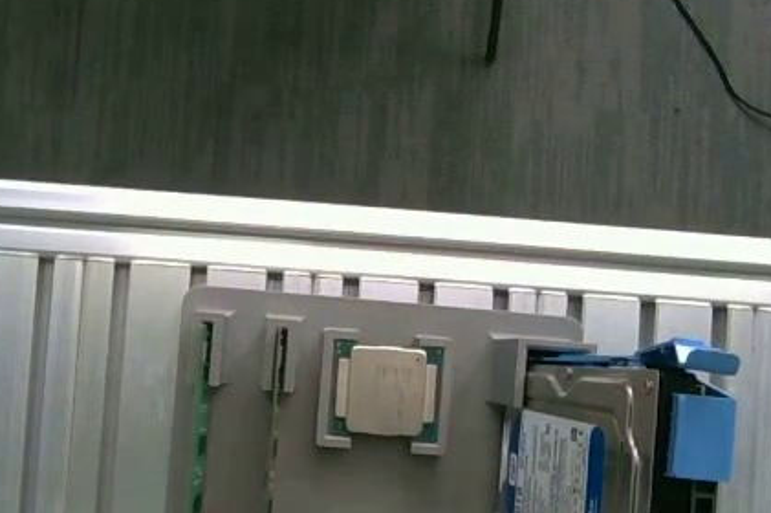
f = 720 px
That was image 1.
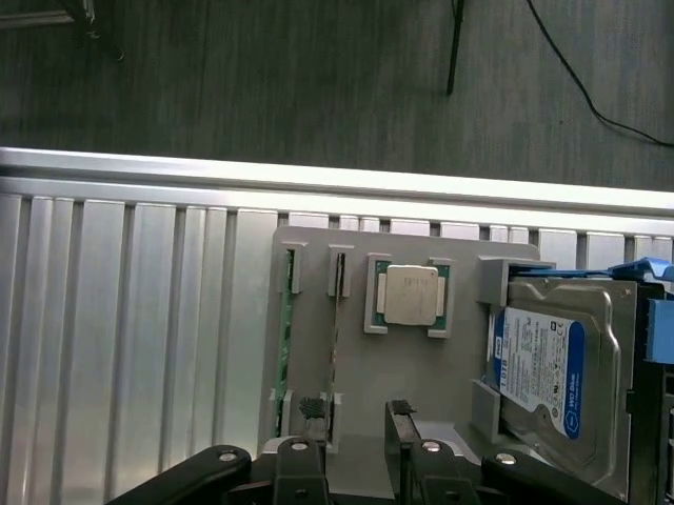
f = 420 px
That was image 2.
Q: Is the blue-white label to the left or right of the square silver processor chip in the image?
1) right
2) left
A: 1
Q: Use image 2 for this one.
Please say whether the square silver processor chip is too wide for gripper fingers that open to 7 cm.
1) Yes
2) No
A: 2
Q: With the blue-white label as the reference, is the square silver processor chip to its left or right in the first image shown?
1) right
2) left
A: 2
